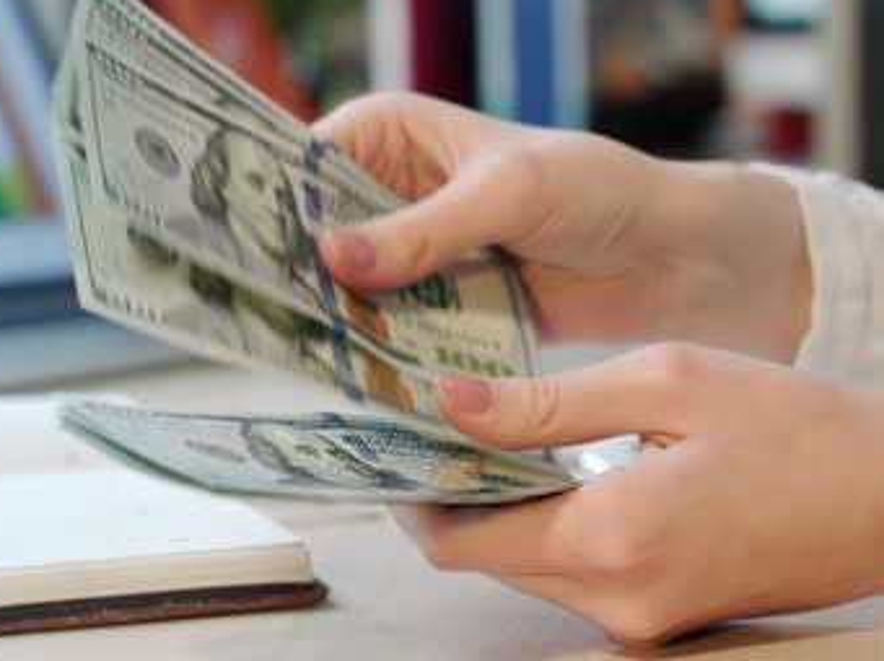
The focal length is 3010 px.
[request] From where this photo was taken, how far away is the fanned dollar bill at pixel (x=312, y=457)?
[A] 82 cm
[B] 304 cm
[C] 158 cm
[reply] A
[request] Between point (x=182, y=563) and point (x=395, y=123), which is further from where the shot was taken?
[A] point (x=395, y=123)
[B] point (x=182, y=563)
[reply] A
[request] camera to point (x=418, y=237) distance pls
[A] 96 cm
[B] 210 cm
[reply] A
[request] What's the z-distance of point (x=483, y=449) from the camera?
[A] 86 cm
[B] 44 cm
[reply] A
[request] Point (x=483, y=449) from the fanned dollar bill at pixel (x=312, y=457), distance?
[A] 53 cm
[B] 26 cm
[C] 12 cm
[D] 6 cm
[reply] D
